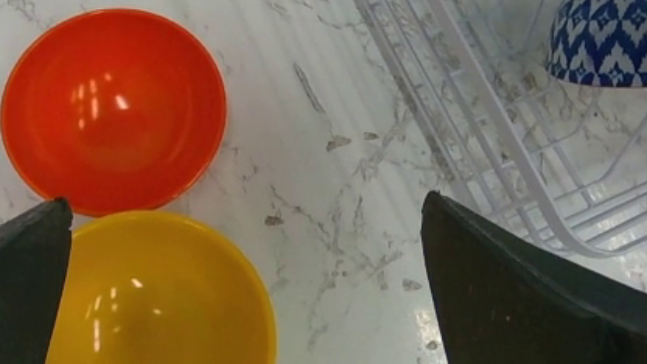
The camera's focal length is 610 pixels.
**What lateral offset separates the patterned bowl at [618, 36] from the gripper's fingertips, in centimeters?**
right: 17.6

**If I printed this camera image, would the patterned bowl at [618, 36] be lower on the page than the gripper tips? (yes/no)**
No.

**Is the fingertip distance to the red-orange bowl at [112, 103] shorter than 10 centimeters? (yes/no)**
No.

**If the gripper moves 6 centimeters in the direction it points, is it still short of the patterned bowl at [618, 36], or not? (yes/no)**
Yes.

